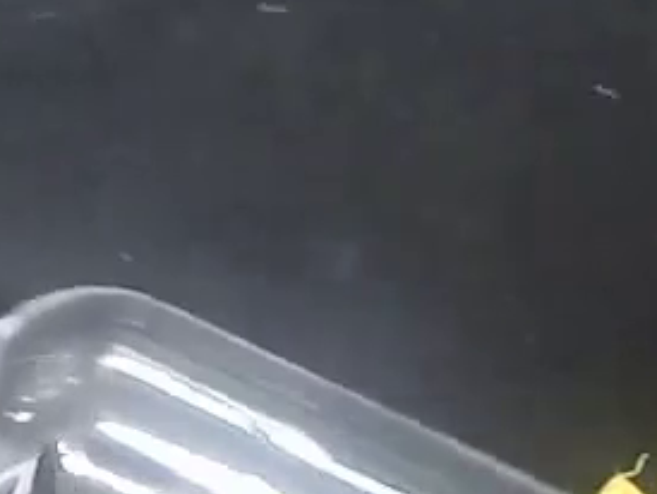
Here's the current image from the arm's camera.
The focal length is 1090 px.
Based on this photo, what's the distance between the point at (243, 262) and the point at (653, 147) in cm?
5.9
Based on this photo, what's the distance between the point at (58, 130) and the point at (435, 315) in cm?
6.0
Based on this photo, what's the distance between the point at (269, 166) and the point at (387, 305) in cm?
2.6
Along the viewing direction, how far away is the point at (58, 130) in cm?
14.8
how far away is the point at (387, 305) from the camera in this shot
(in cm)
16.0
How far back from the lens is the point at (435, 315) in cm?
16.1
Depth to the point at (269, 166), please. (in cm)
15.4
